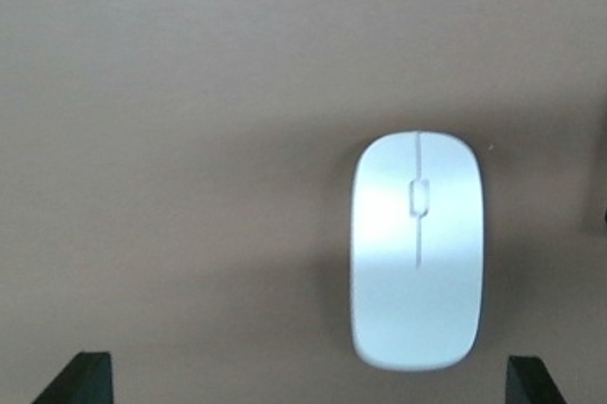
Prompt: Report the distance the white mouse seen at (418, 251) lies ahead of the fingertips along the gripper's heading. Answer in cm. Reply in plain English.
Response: Projected onto the approach axis, the distance from the fingertips to the white mouse seen at (418, 251) comes to 13.2 cm.

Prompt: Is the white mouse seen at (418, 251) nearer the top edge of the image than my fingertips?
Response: Yes.

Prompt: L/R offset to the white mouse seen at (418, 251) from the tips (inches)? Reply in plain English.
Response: The left-right offset of the white mouse seen at (418, 251) with respect to the end effector is 1.6 in right.

